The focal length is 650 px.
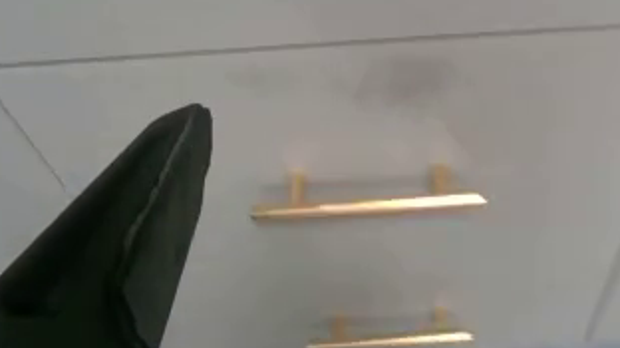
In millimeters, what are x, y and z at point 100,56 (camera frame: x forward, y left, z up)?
(358, 108, 62)

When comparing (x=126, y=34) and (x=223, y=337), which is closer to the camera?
(x=126, y=34)

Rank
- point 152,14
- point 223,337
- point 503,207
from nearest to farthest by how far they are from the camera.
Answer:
1. point 152,14
2. point 503,207
3. point 223,337

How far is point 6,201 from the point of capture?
46.1 centimetres

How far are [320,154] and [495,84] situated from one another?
0.120m

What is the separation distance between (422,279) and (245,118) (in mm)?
235

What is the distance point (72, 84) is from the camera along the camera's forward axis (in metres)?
0.375

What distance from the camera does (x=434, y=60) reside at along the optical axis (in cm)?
35.5

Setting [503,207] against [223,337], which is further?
[223,337]

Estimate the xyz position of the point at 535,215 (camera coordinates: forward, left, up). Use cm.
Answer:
(47.0, -16.8, -3.2)

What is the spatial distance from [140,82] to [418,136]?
16.5 centimetres

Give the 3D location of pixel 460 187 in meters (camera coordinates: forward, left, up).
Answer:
(0.444, -0.104, -0.010)

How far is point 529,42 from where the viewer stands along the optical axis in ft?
1.124

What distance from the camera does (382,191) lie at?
1.474 ft

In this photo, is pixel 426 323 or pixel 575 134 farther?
pixel 426 323

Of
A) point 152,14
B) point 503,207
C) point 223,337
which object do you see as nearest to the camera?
point 152,14

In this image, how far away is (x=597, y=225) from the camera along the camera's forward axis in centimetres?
48.3

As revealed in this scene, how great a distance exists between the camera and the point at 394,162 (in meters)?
0.424

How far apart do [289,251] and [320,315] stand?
0.115 m

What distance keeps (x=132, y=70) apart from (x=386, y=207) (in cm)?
18.4

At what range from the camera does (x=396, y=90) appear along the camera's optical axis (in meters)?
0.373

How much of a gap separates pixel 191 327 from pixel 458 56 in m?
0.392

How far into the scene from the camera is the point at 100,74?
369mm
